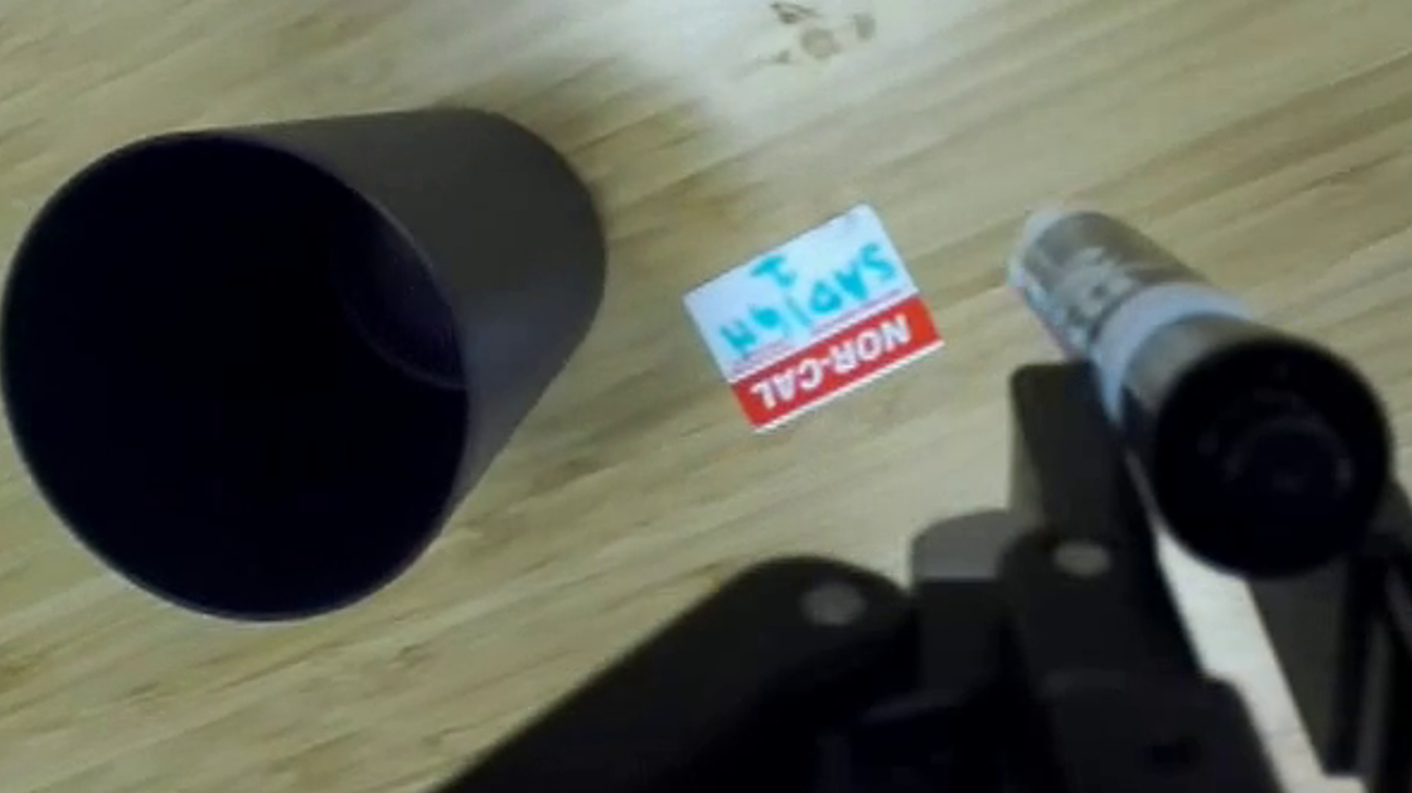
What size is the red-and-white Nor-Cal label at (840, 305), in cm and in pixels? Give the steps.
True size ~ 5.1 cm
Edges: (720, 367), (909, 270)
Apparent size = sqrt((909 - 720)**2 + (367 - 270)**2) = 212 px
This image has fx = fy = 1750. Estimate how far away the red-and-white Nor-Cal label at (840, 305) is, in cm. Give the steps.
Depth = focal length * true size / apparent size = 1750 * 5.1 / 212 = 42.1 cm
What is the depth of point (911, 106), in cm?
39.4
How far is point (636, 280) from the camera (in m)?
0.414
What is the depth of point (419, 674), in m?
0.447
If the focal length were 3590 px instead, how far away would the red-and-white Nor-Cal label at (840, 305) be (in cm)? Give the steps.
Depth = focal length * true size / apparent size = 3590 * 5.1 / 212 = 86.4 cm
